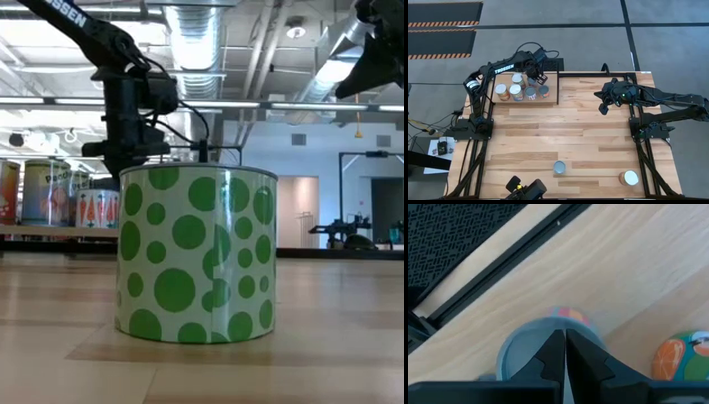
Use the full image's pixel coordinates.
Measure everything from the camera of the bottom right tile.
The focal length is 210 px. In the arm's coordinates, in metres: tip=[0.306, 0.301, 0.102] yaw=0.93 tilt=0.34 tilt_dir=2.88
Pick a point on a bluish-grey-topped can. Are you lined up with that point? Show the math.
Bluish-grey-topped can: pixel (529, 348)
Where the gripper would land: (567, 323)
Gap right in the image ≈ -0.021 m
Gap up in the image ≈ -0.009 m
Image right, in the arm's axes = (cos(yaw), sin(yaw)) = (cos(0.93), sin(0.93)) = (0.598, 0.802)
Image up, in the arm's axes = (-sin(yaw), cos(yaw)) = (-0.802, 0.598)
Move = gap right × image right + gap up × image up = -0.021 × (0.598, 0.802) + (-0.009) × (-0.802, 0.598) = (-0.005, -0.022) m
New position = tip + move = (0.306, 0.301) + (-0.005, -0.022) = (0.301, 0.279) m
Distance to move = √((-0.005)² + (-0.022)²) = 0.023 m
Lined up (within 0.02 m)? 0.023 ≥ 0.02, so no
